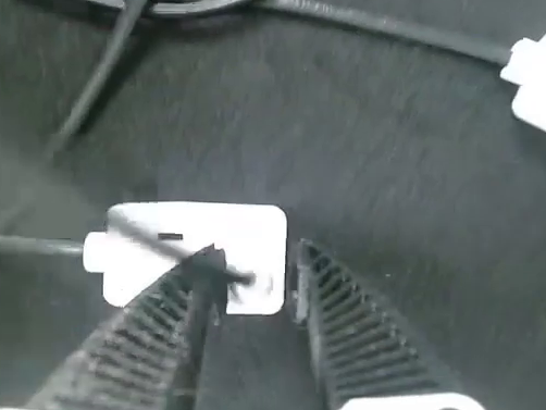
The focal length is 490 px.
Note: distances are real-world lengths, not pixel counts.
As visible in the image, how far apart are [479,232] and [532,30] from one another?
0.210ft

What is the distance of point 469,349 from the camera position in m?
0.154

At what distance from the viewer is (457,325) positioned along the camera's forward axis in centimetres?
15.3

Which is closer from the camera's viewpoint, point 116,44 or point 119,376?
point 119,376

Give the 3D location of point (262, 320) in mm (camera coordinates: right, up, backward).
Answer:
(-3, -35, -152)

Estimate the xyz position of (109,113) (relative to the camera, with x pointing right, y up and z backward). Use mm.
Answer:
(-50, 28, -149)

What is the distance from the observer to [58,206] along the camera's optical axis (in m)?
0.150

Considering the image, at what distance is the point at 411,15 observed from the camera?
0.151 m

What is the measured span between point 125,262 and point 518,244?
119 millimetres

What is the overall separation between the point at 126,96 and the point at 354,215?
0.078 meters

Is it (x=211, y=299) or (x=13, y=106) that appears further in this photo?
(x=13, y=106)

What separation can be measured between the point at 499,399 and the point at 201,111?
0.127 metres

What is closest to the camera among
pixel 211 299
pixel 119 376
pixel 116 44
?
pixel 119 376

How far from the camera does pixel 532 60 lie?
138 mm

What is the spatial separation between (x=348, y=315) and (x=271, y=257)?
43 mm

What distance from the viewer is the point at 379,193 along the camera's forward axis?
15.2 centimetres

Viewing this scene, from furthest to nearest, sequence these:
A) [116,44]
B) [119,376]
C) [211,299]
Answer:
1. [116,44]
2. [211,299]
3. [119,376]

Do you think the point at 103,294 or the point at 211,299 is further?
the point at 103,294

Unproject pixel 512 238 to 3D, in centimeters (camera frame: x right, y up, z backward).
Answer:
(7.4, -1.0, -15.3)

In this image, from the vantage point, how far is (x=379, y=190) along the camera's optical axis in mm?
152

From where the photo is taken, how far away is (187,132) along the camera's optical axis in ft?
0.492

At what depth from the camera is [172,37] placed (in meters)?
0.149

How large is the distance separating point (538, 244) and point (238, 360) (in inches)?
3.90
